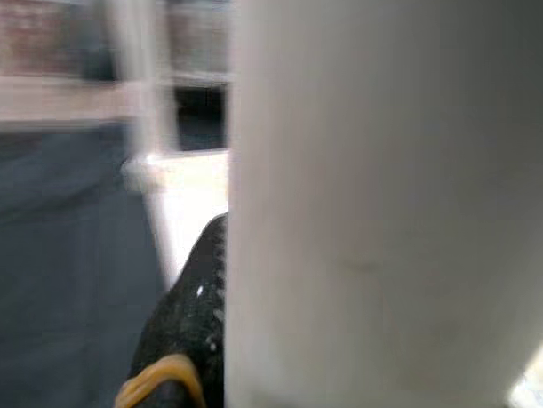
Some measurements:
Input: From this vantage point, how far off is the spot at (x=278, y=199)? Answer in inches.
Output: The camera is 2.6 in from the spot at (x=278, y=199).
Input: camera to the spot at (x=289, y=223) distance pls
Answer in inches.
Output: It's 2.6 in away.
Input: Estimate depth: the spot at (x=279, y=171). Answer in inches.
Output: That's 2.5 in.
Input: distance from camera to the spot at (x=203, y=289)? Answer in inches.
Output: Its depth is about 2.8 in.
